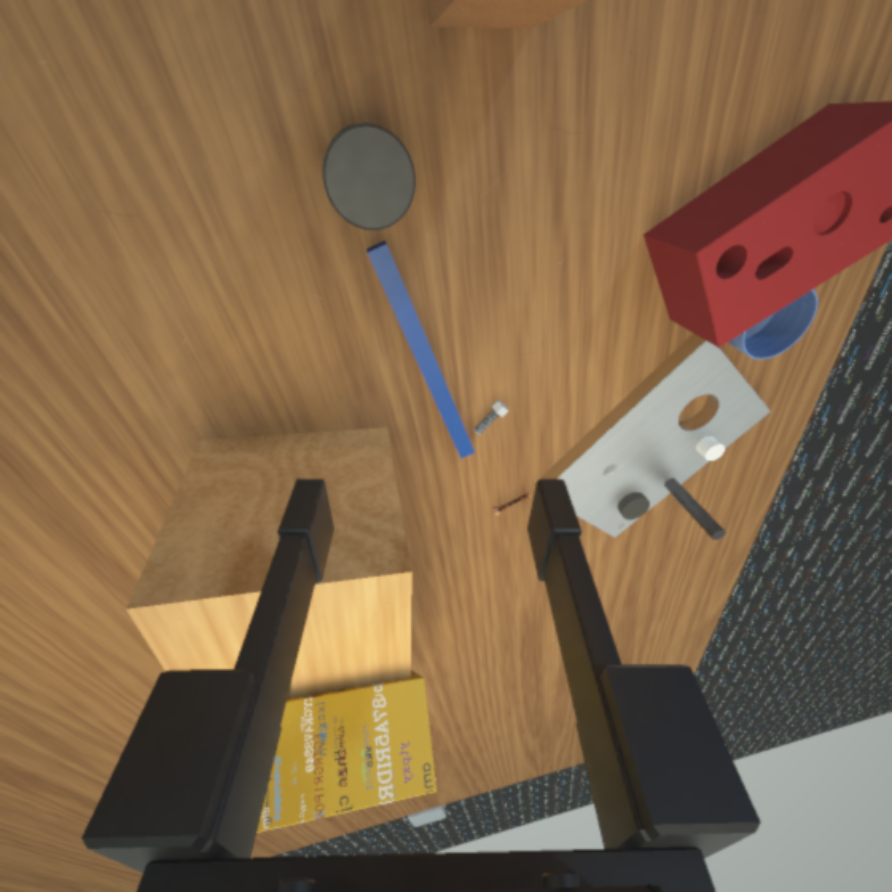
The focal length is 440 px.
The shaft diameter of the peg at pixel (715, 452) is 1.5cm.
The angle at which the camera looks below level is 52°.
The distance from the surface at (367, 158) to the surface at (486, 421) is 16.0cm.
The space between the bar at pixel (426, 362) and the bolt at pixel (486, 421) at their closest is 0.5cm.
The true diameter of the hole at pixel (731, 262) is 1.6cm.
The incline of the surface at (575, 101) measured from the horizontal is 0°.
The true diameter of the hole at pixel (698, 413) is 3.1cm.
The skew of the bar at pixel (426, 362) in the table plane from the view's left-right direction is 70°.
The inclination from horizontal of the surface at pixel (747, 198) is 90°.
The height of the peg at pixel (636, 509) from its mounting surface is 0.7cm.
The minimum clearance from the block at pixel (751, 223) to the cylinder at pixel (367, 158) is 13.1cm.
